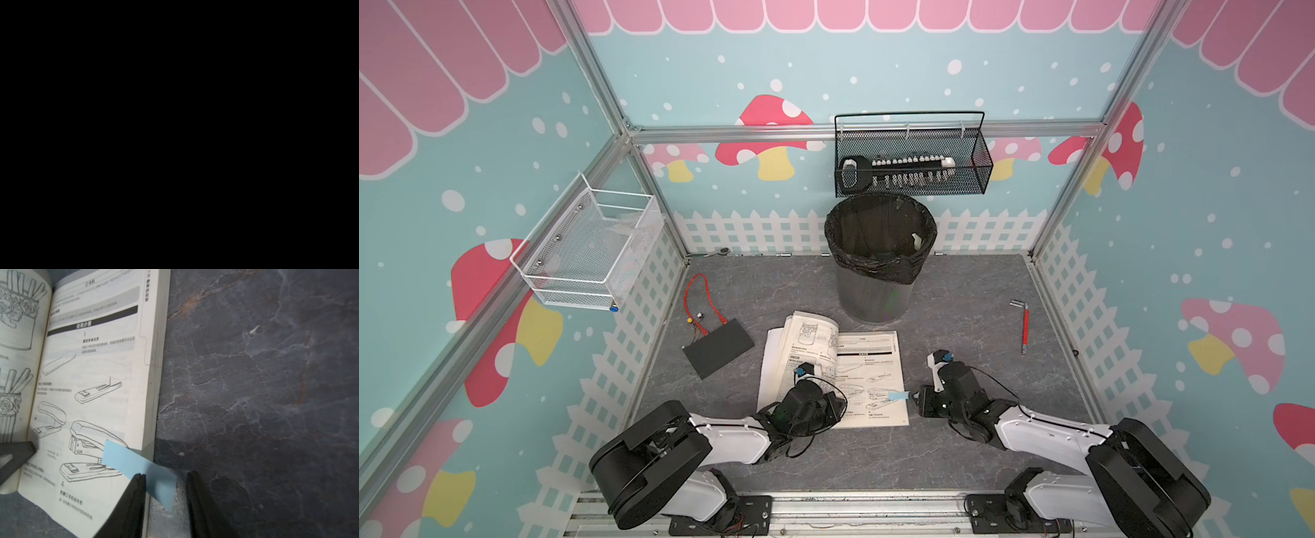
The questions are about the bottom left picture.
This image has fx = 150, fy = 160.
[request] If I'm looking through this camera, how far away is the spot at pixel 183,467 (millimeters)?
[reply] 113 millimeters.
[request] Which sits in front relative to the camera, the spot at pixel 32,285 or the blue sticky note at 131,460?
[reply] The blue sticky note at 131,460.
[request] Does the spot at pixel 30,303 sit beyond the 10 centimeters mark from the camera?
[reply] Yes.
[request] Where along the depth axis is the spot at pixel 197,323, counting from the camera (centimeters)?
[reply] 12.1 centimeters.
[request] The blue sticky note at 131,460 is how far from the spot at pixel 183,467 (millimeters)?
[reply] 38 millimeters.
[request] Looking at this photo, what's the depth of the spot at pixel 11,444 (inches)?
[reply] 5.8 inches.
